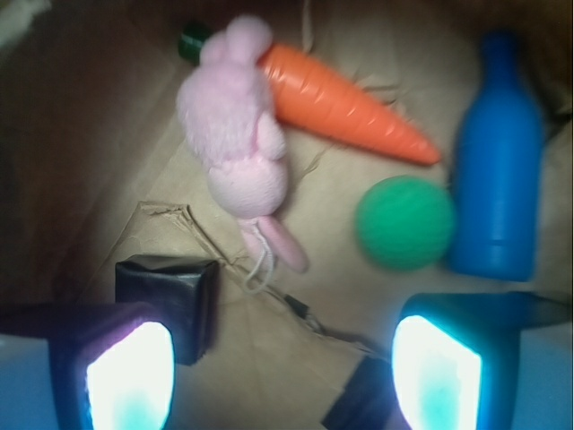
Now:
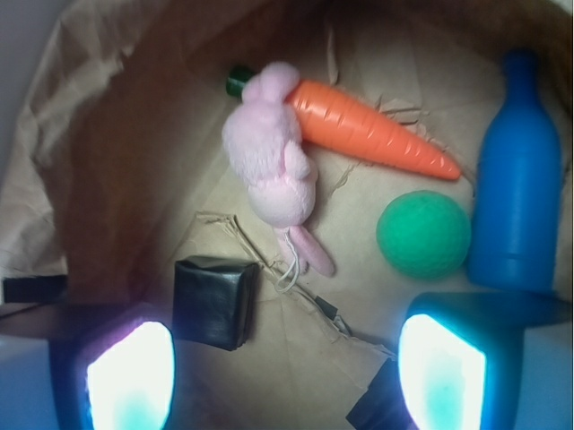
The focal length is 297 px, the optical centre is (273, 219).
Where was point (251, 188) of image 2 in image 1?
[214, 171]
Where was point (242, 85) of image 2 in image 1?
[200, 45]
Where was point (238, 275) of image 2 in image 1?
[197, 276]
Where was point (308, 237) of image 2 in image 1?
[279, 229]
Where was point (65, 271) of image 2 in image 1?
out of view
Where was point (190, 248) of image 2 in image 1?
[133, 246]
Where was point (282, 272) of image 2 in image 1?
[248, 270]
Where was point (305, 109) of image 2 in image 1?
[278, 78]
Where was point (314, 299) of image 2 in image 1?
[284, 298]
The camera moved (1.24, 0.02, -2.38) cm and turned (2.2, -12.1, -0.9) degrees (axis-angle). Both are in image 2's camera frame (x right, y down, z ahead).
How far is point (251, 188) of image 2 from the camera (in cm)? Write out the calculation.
Same point in image 1: (214, 171)
Lens distortion: small
Without the rotation = (214, 171) rotated by (-2.2, 12.1, 0.9) degrees = (278, 183)
Parallax in x = 278 - 251 = 27 px
Pixels from centre = 278 - 273 = 5 px
Depth = (focal length * move right - pixels from centre * move ahead) / parallax = (297 * 1.24 - 5 * (-2.38)) / 27 = (368.28 - (-11.9)) / 27 = 380.18 / 27 = 14.1 cm
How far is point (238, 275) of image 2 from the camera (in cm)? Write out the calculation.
Same point in image 1: (197, 276)
Lens distortion: small
Without the rotation = (197, 276) rotated by (-2.2, 12.1, 0.9) degrees = (260, 285)
Parallax in x = 260 - 238 = 22 px
Pixels from centre = 260 - 273 = -13 px
Depth = (focal length * move right - pixels from centre * move ahead) / parallax = (297 * 1.24 - (-13) * (-2.38)) / 22 = (368.28 - 30.94) / 22 = 337.34 / 22 = 15.3 cm
